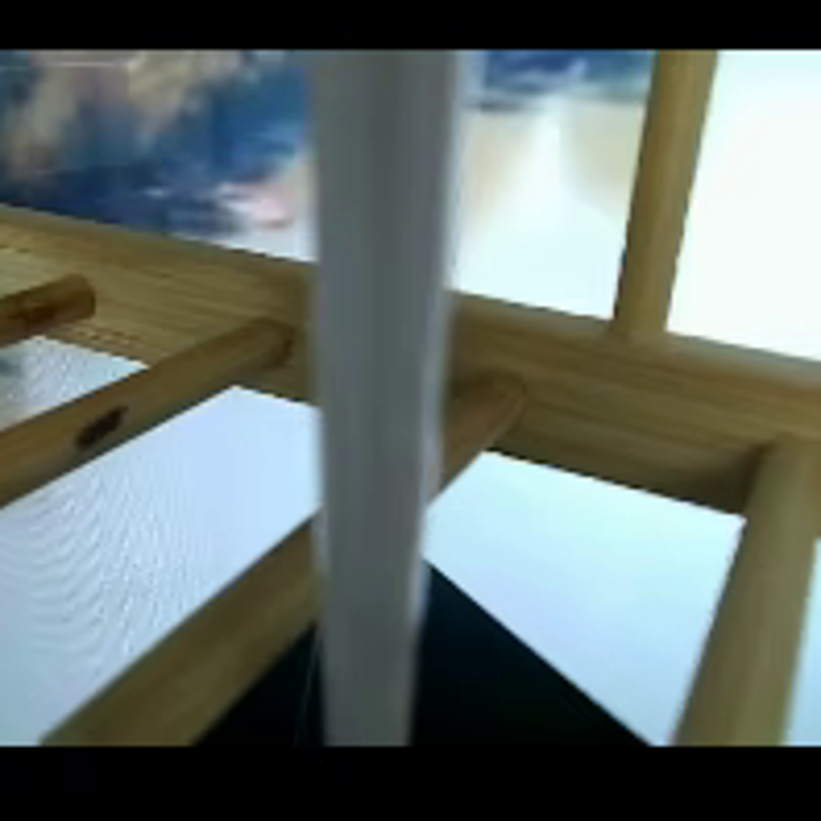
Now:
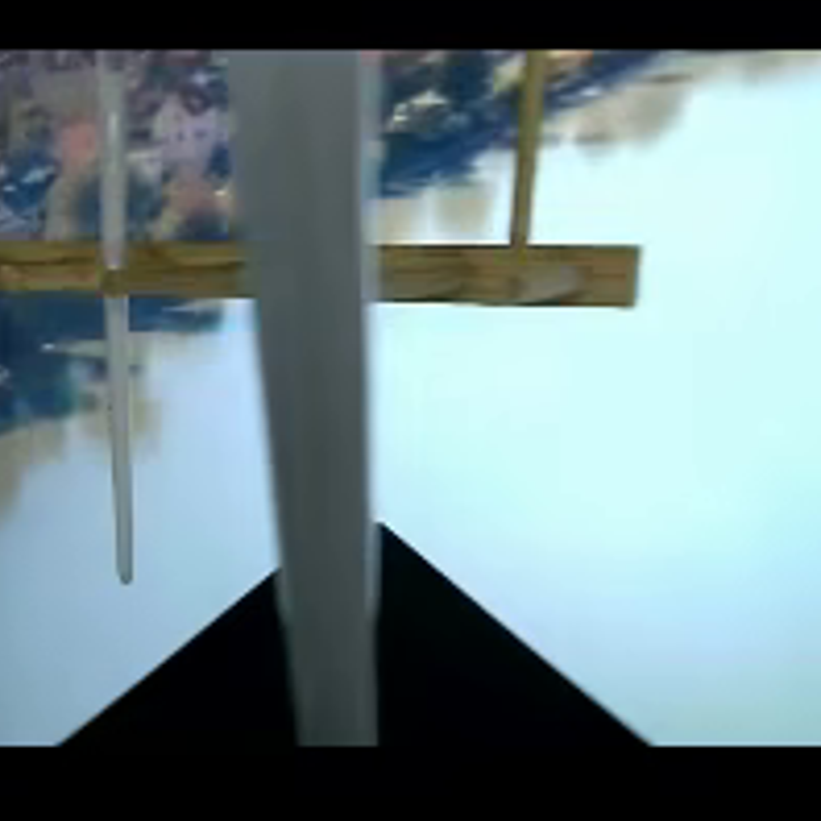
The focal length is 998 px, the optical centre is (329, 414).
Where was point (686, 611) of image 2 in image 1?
out of view
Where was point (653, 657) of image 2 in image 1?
out of view
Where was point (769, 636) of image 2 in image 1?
out of view
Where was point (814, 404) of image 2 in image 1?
out of view
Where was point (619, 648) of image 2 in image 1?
out of view
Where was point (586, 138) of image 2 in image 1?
out of view
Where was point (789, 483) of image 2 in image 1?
out of view
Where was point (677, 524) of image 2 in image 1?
out of view
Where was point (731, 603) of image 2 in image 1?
out of view
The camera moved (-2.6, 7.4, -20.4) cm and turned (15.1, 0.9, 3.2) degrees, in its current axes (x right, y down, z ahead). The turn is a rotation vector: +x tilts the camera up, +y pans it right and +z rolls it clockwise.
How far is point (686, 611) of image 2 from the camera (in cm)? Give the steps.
In image 1: out of view, so can't triangulate
Estimated depth ~ 34.3 cm
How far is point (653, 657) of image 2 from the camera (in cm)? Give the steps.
In image 1: out of view, so can't triangulate
Estimated depth ~ 35.0 cm
